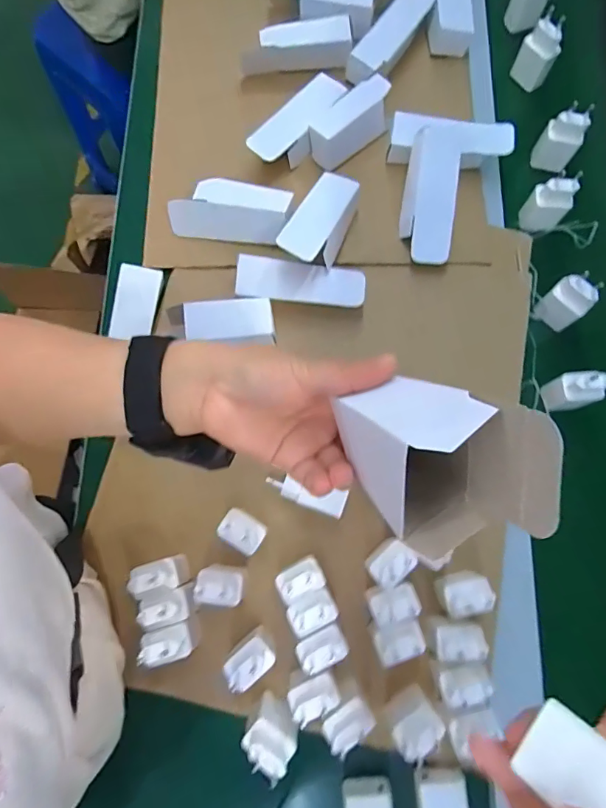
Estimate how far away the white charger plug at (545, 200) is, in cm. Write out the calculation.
Opposite edges: (579, 173), (539, 233)
True size ~ 8.0 cm
Size in the image = sqrt((579 - 539)**2 + (233 - 173)**2) = 72 px
Focal length ~ 460 px
Distance from the camera = focal length * true size / size in the image = 460 * 8.0 / 72 = 51.1 cm
